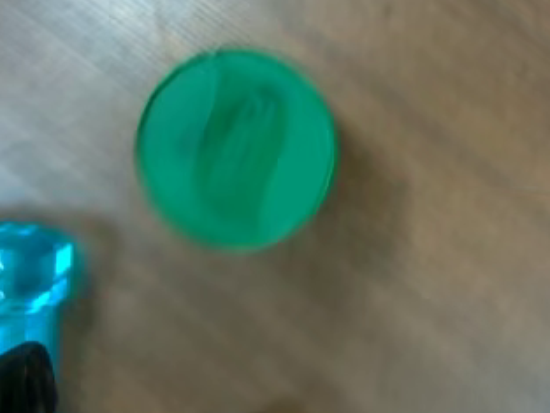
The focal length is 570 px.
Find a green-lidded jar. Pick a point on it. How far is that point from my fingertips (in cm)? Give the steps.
Where the fingertips would meet: at (327, 372), depth ~ 9.5 cm
Green-lidded jar: at (238, 132), depth ~ 18.1 cm
Forward = object depth - fingertip depth = 18.1 - 9.5 = 8.6 cm
Right of the fingertips ~ -2.8 cm
Down from the fingertips ~ -4.5 cm
Total distance = sqrt(forward**2 + right**2 + down**2) = sqrt(8.6**2 + (-2.8)**2 + (-4.5)**2) = 10.1 cm
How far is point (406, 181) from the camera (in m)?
0.265
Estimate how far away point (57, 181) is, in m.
0.269
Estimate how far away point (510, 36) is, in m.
0.262
